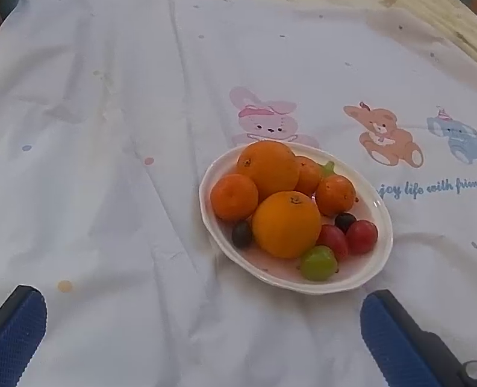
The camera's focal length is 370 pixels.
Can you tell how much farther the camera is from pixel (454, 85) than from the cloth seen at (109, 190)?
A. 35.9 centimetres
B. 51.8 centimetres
A.
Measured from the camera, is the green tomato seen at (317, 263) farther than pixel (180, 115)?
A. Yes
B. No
B.
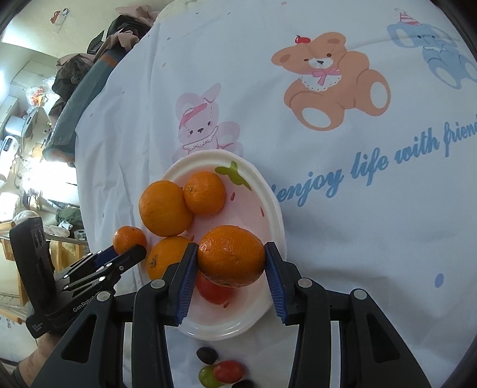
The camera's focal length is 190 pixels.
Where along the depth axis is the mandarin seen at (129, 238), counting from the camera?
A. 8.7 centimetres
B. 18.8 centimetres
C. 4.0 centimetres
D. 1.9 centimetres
B.
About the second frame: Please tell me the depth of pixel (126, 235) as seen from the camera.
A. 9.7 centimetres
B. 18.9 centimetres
B.
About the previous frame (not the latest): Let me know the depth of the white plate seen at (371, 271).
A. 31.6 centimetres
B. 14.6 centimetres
A.
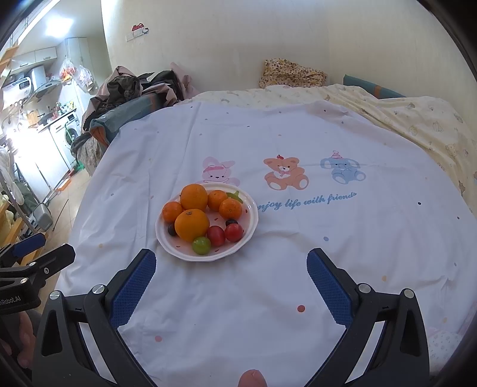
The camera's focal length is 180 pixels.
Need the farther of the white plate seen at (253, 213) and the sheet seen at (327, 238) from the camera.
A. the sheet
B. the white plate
B.
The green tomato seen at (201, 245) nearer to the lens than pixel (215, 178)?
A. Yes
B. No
A.
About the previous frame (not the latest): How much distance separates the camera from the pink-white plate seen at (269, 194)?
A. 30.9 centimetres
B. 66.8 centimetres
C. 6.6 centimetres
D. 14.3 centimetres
D.
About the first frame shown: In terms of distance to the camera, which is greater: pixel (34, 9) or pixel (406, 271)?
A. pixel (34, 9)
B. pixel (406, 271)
A.
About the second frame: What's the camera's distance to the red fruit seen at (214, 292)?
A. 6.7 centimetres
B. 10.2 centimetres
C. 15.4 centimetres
C.
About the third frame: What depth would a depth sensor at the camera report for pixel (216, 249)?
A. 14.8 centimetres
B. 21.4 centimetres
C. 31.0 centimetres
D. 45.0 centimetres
C.
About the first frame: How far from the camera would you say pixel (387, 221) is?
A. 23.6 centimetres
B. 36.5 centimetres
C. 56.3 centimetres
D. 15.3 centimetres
B.
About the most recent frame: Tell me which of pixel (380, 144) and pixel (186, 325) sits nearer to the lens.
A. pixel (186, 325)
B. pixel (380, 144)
A.
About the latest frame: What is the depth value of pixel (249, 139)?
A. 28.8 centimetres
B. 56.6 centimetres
B.
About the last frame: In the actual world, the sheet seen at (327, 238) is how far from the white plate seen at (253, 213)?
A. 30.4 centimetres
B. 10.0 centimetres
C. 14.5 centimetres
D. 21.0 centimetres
C.
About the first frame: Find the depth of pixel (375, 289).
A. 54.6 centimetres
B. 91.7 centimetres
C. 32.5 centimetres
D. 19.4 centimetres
C.
